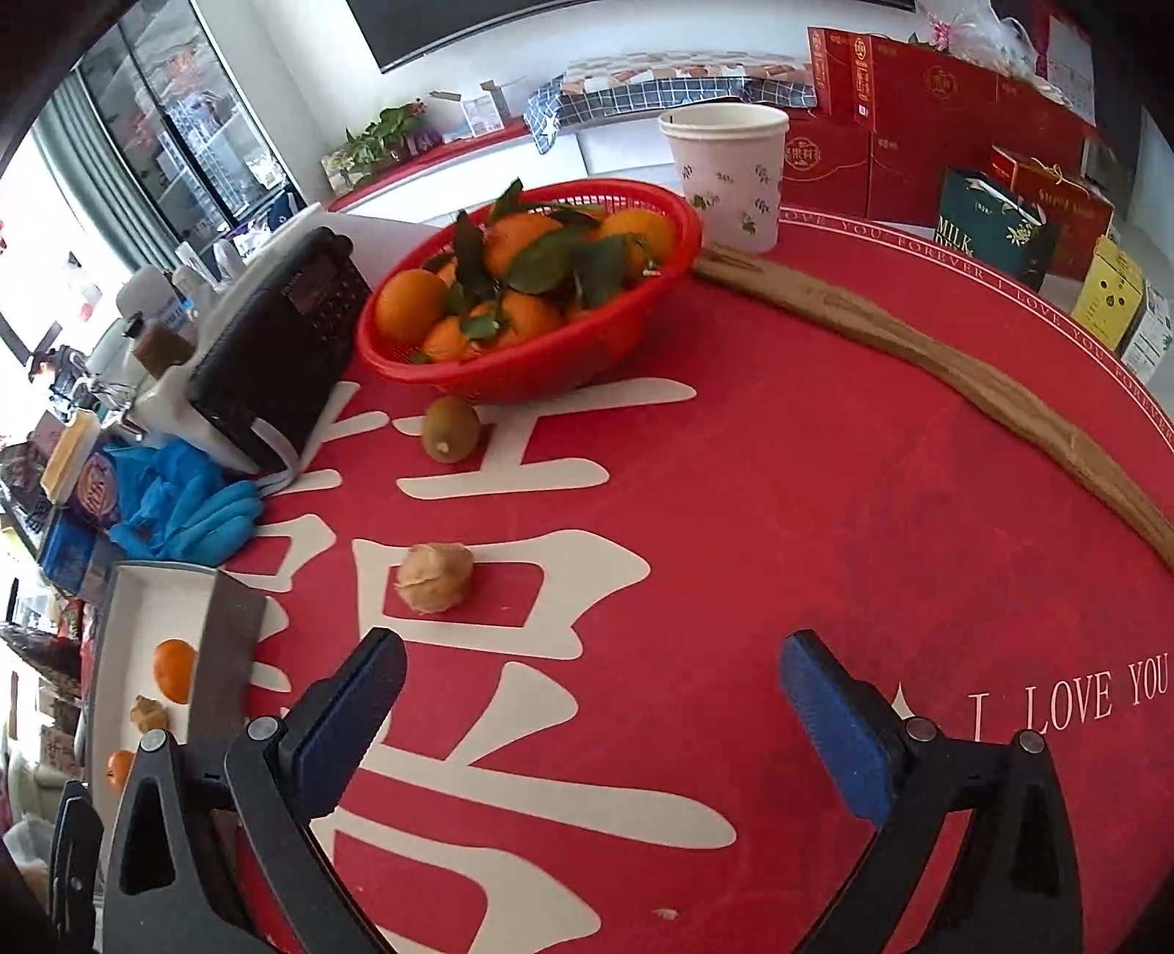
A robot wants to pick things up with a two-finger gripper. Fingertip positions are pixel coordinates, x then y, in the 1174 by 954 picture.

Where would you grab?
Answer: [[443, 538], [452, 644]]

